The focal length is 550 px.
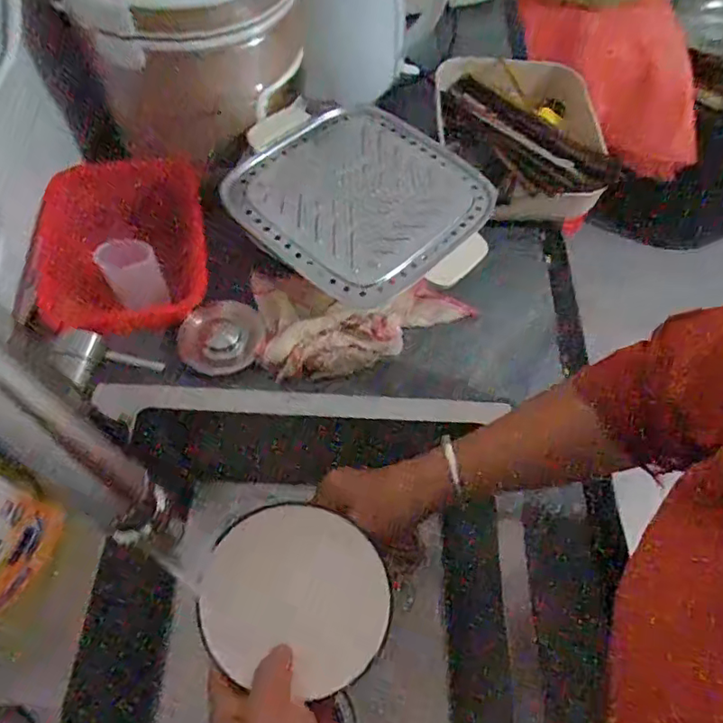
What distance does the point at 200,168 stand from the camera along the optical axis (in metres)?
0.523

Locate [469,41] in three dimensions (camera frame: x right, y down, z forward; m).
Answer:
(0.166, -0.494, 0.844)

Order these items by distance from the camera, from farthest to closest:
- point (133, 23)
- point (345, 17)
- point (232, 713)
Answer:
point (345, 17), point (133, 23), point (232, 713)

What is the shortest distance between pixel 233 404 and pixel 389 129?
342 mm

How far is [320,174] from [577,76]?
1.189 feet

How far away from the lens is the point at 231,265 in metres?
0.523

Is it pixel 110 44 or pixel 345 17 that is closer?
pixel 110 44

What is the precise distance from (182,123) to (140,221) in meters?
0.100

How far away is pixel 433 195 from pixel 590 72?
320 millimetres

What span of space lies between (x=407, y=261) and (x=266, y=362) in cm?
16.6

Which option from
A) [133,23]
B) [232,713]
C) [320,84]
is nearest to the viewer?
[232,713]

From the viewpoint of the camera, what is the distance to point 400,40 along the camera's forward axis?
71.4 centimetres

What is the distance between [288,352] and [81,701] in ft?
1.081

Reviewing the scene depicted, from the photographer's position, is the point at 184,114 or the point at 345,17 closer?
the point at 184,114

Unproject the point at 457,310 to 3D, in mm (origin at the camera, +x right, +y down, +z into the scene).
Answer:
(101, -54, 576)

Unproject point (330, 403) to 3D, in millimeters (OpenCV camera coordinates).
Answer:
(-30, 41, 529)

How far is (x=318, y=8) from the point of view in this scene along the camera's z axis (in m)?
0.687

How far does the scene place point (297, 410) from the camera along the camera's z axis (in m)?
0.524

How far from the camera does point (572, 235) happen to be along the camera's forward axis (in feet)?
1.978

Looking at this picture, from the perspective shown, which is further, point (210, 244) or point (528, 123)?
point (528, 123)

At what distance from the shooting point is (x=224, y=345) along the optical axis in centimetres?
53.1

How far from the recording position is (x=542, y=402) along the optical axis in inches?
17.32

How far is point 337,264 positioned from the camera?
509mm
